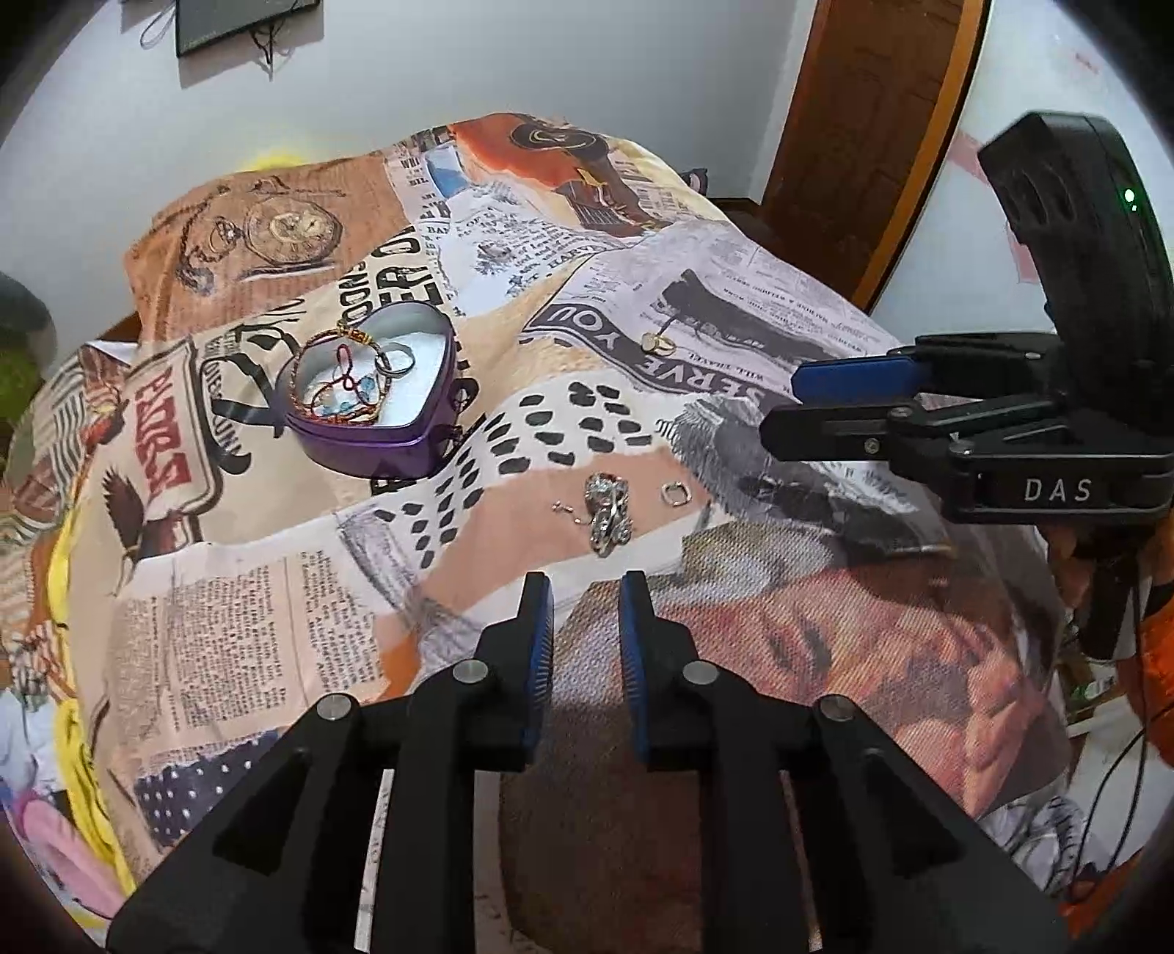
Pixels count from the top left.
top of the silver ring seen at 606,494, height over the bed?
2.8 cm
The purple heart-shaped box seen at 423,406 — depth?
18.6 cm
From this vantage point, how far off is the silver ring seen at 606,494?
16.4 cm
